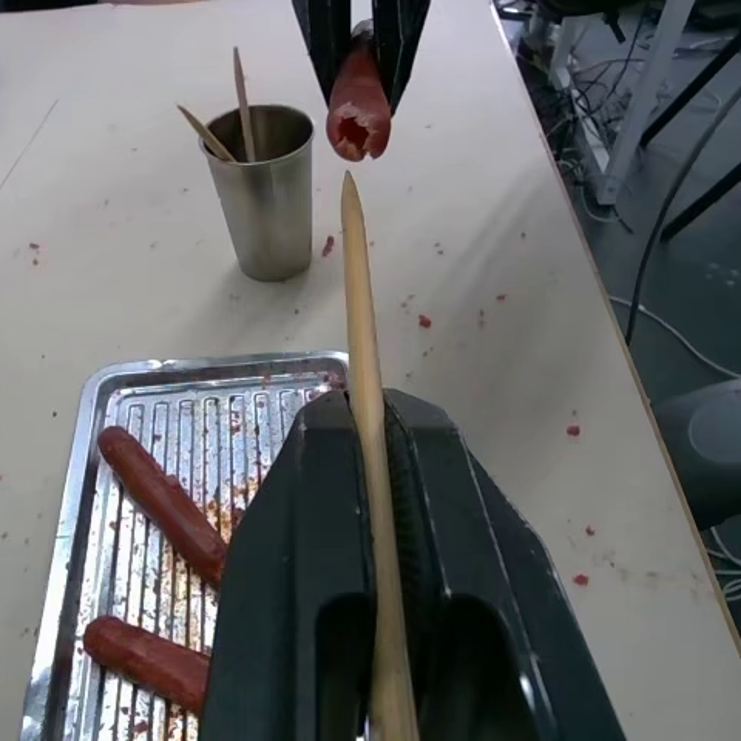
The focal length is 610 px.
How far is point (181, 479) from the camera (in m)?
0.27
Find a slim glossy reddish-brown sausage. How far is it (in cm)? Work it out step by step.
Position in the image: (156, 493)
Endpoints: (150, 518), (183, 490)
Span in the image = √((183 - 150)² + (518 - 490)²) = 43 px
True span ≈ 1.7 cm
Depth = focal length × true span / span in the image = 610 × 1.7 / 43 = 24.1 cm
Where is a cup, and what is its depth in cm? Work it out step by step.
Position in the image: (266, 193)
Endpoints: (257, 105), (257, 278)
Span in the image = 278 - 105 = 173 px
True span ≈ 9.3 cm
Depth = focal length × true span / span in the image = 610 × 9.3 / 173 = 32.8 cm
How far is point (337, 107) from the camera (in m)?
0.14
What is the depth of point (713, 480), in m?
0.41
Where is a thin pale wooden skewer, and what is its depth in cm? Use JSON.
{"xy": [249, 153], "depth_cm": 31.6}
